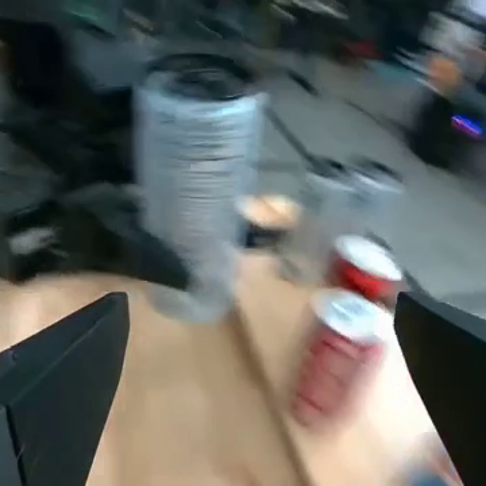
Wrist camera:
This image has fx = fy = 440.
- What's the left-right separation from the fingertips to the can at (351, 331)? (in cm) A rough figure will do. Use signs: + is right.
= 8
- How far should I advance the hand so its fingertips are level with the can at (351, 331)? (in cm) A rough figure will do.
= 20
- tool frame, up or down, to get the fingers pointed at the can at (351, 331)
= down
